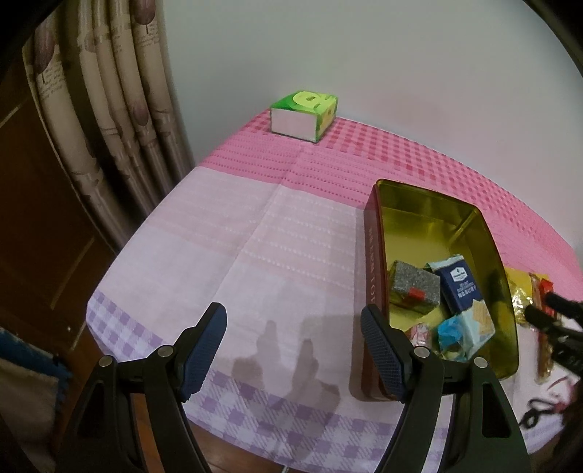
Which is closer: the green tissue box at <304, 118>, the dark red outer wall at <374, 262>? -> the dark red outer wall
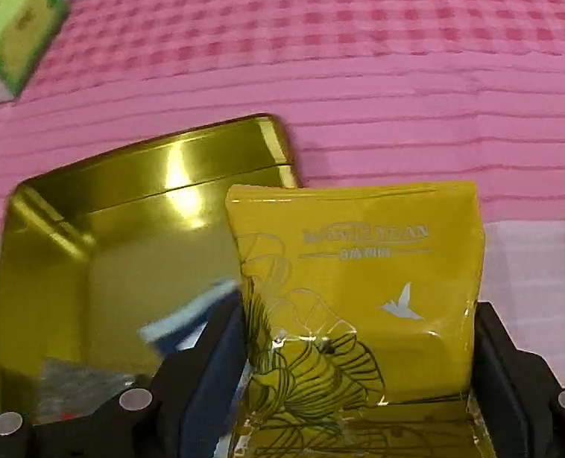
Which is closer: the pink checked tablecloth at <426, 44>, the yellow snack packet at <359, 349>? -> the yellow snack packet
